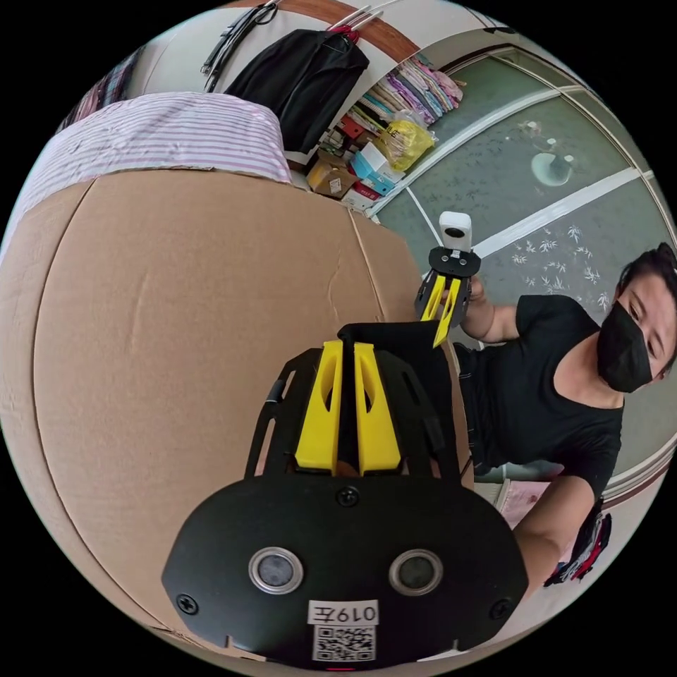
The depth of the point at (462, 301) is 25 centimeters.
The depth of the point at (460, 383) is 60 centimeters.
The depth of the point at (510, 393) is 44 centimeters.
The depth of the point at (218, 326) is 20 centimeters.
The depth of the point at (186, 249) is 19 centimeters.
The depth of the point at (500, 216) is 112 centimeters.
From where the picture was taken, the point at (333, 279) is about 33 centimeters away.
